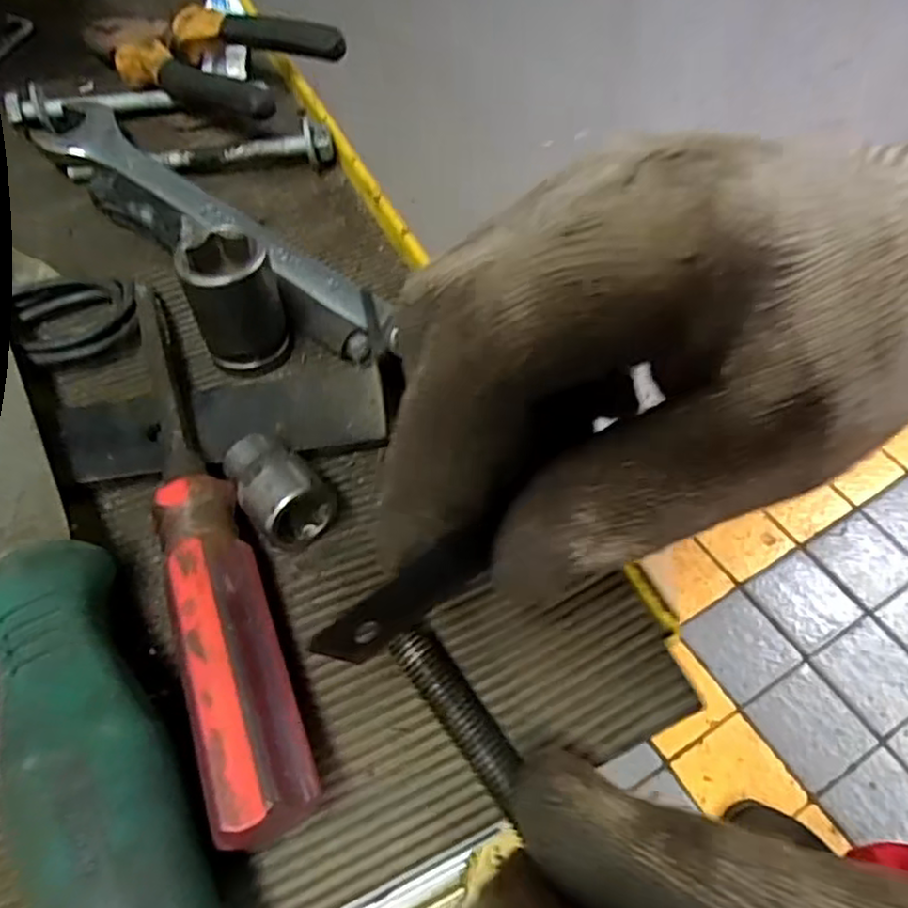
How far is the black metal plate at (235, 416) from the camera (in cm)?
19.9
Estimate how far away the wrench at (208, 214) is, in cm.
24.1
